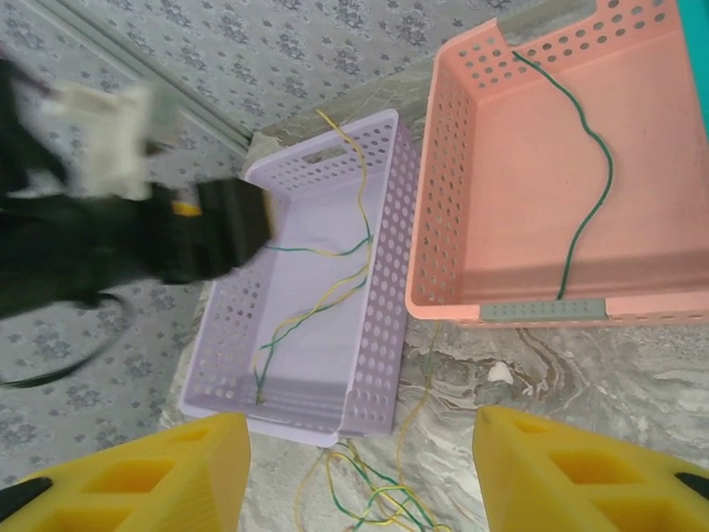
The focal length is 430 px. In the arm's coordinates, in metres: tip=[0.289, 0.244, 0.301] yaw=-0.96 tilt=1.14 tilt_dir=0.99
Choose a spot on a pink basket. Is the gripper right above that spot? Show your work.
Pink basket: pixel (513, 172)
Going straight down, the gripper lands at: (633, 496)
Gap right in the image ≈ -0.014 m
Gap up in the image ≈ 0.285 m
Image right, in the arm's axes = (cos(yaw), sin(yaw)) = (cos(-0.96), sin(-0.96)) = (0.574, -0.819)
Image up, in the arm's axes = (-sin(yaw), cos(yaw)) = (0.819, 0.574)
Move = gap right * image right + gap up * image up = -0.014 * (0.574, -0.819) + 0.285 * (0.819, 0.574) = (0.225, 0.175) m
Target = tip + move = (0.289, 0.244) + (0.225, 0.175) = (0.514, 0.419) m
Length of the move = sqrt(0.225^2 + 0.175^2) = 0.285 m
Lined up (within 0.02 m)? 0.285 >= 0.02, so no
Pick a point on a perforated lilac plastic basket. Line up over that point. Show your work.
Perforated lilac plastic basket: pixel (334, 371)
Going straight down, the gripper lands at: (633, 496)
Gap right in the image ≈ -0.253 m
Gap up in the image ≈ 0.137 m
Image right, in the arm's axes = (cos(yaw), sin(yaw)) = (cos(-0.96), sin(-0.96)) = (0.574, -0.819)
Image up, in the arm's axes = (-sin(yaw), cos(yaw)) = (0.819, 0.574)
Move = gap right * image right + gap up * image up = -0.253 * (0.574, -0.819) + 0.137 * (0.819, 0.574) = (-0.033, 0.286) m
Target = tip + move = (0.289, 0.244) + (-0.033, 0.286) = (0.256, 0.530) m
Length of the move = sqrt((-0.033)^2 + 0.286^2) = 0.288 m
Lined up already (within 0.02 m)? 0.288 >= 0.02, so no
